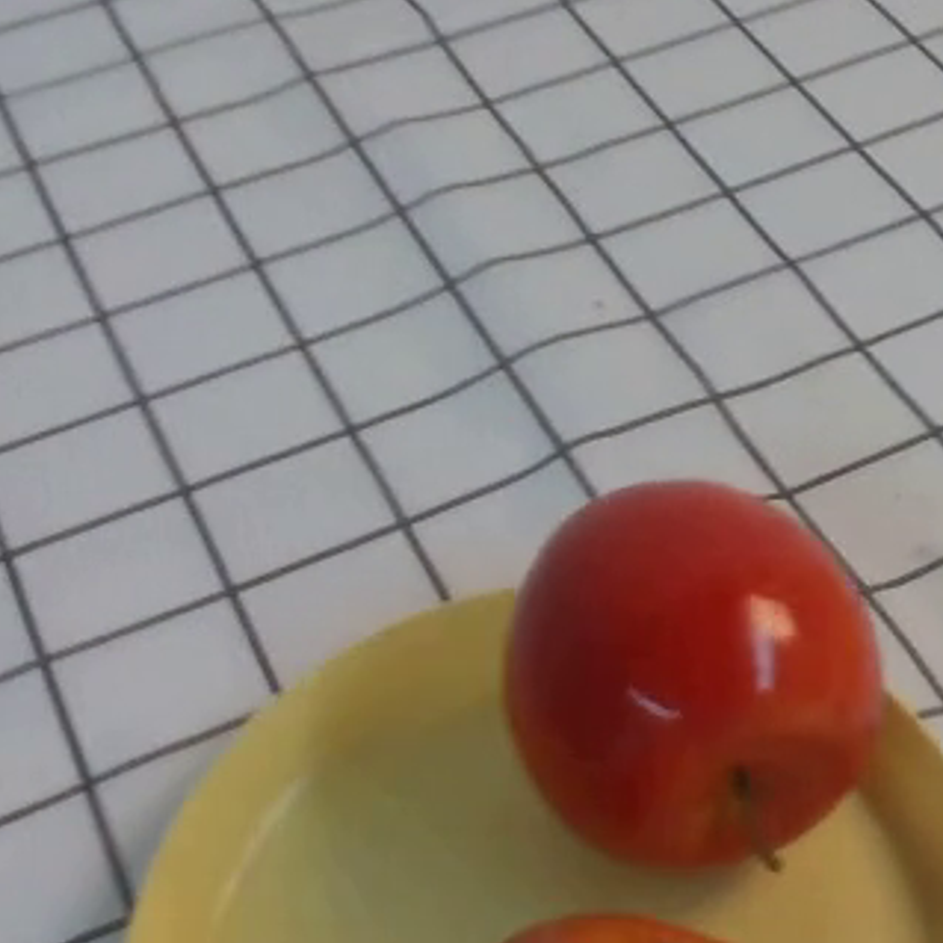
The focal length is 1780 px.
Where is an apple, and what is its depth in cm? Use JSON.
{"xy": [693, 666], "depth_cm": 33.6}
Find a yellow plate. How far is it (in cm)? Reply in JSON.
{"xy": [370, 838], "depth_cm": 38.9}
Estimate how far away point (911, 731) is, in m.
0.39
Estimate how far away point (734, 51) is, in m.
0.57
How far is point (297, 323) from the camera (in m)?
0.50
